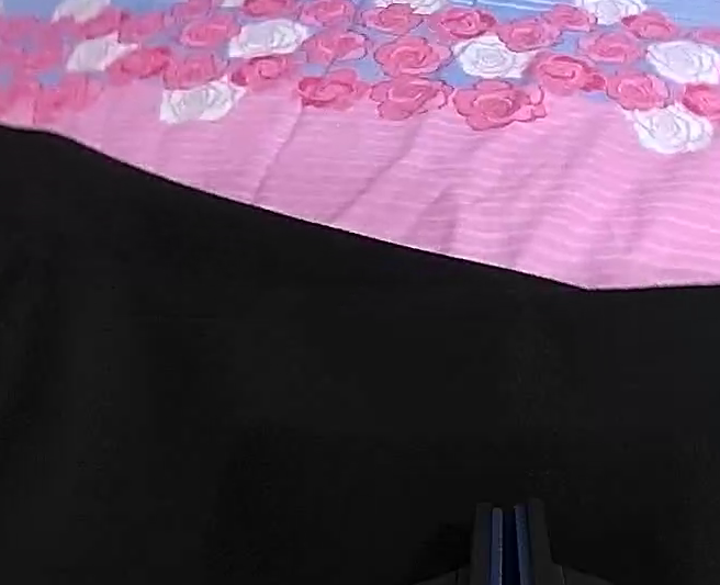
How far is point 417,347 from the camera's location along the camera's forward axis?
0.14 m

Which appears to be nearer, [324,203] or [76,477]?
[76,477]

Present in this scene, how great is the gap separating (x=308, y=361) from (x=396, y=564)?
0.152 feet

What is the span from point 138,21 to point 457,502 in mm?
258

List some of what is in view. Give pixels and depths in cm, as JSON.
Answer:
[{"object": "pants", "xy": [170, 409], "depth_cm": 13.6}]

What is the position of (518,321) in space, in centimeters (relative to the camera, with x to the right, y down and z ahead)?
(3.3, 0.6, 14.2)

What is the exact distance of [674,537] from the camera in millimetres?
109

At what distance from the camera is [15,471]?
12.7cm

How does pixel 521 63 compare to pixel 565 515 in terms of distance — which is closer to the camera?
pixel 565 515

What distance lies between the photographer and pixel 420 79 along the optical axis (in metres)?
0.24

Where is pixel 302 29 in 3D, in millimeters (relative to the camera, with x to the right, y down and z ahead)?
(-27, -107, 266)

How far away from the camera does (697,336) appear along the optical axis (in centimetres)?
13.5

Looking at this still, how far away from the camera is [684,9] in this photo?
274mm

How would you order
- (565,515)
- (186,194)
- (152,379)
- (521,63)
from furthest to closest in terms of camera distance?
(521,63)
(186,194)
(152,379)
(565,515)

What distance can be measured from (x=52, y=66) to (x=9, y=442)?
189mm

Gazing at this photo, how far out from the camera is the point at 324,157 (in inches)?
8.10

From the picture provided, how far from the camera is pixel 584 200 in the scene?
0.621 ft

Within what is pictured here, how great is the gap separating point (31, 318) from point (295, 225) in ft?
0.23
